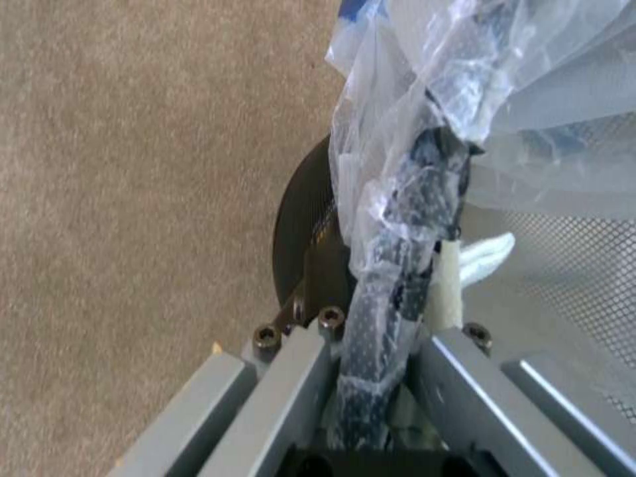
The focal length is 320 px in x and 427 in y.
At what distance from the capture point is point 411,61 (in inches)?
4.35

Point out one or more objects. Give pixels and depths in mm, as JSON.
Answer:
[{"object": "crinkled plastic bag", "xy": [424, 99], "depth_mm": 96}]

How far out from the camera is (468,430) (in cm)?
7.7

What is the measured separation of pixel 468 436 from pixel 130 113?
1.359 ft

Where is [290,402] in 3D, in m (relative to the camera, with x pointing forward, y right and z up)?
(0.073, -0.006, -0.027)

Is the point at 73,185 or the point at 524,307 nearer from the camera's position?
the point at 524,307

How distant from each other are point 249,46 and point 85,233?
258 millimetres

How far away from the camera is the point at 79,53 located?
35.7cm

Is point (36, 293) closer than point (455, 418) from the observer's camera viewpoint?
No

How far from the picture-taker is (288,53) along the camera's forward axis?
439mm

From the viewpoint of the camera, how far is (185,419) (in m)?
0.07

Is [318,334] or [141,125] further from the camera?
[141,125]

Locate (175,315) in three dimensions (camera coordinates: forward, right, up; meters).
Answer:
(0.375, -0.166, -0.066)

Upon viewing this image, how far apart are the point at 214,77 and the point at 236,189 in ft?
0.36

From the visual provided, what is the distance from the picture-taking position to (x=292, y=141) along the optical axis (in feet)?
1.43

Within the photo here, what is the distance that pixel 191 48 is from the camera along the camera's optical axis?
1.302 ft

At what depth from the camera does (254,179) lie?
414 mm

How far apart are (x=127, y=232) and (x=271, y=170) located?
0.584ft
